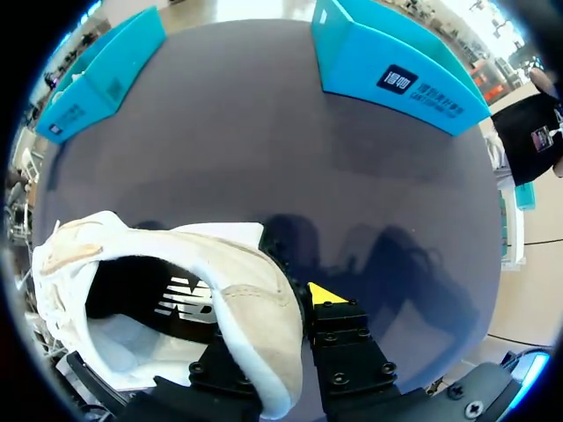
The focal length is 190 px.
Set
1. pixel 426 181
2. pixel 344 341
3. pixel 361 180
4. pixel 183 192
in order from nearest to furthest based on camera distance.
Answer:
pixel 344 341 → pixel 183 192 → pixel 361 180 → pixel 426 181

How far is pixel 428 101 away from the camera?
8.62 inches

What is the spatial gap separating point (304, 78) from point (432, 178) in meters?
0.286

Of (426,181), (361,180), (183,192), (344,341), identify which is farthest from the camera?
(426,181)

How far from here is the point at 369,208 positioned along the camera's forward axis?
0.772 feet

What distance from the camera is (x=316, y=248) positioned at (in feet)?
0.717

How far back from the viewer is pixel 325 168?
233 millimetres

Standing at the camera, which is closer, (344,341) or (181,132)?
(344,341)

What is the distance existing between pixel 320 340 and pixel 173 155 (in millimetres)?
264

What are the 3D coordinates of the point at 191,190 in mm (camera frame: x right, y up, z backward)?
(-128, 33, -205)

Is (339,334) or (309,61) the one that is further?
(309,61)

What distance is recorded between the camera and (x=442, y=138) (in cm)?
28.8

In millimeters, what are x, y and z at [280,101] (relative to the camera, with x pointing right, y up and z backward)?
(-20, 171, -237)

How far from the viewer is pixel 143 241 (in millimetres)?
69

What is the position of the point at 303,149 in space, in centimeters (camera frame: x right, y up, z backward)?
(1.2, 8.8, -23.2)

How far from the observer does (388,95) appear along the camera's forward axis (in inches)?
9.24

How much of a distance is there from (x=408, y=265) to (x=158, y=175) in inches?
15.10

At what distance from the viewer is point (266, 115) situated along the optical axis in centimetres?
23.1

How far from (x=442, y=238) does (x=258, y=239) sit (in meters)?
0.324

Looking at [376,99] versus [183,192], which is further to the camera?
[376,99]

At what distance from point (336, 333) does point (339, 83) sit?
30.8cm

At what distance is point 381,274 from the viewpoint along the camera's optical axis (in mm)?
227

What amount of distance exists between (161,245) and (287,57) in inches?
14.43
